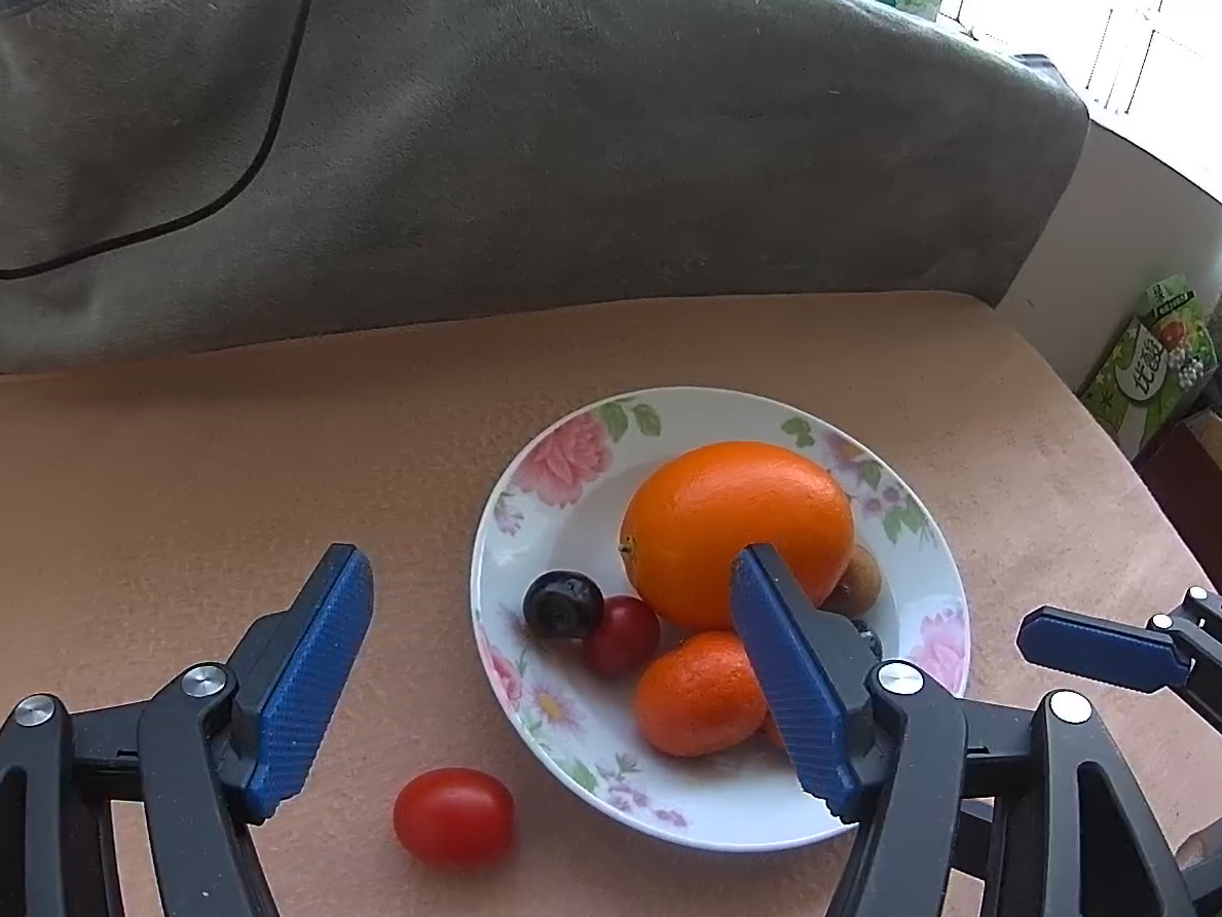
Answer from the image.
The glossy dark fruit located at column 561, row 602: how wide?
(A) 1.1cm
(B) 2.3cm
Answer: (B) 2.3cm
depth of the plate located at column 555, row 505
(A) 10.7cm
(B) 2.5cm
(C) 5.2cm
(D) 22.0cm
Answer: (D) 22.0cm
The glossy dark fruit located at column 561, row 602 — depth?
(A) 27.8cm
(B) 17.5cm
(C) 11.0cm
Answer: (B) 17.5cm
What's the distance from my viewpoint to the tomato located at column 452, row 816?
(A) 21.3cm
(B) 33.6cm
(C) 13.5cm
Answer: (C) 13.5cm
